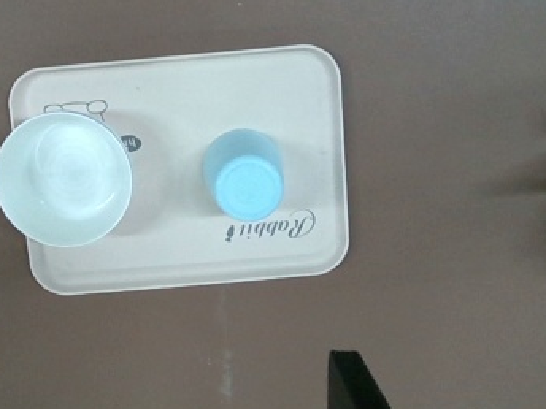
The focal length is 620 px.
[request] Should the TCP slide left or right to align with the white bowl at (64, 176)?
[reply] left
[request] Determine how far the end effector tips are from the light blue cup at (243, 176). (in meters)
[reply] 0.332m
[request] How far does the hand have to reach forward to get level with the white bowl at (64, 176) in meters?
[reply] 0.401m
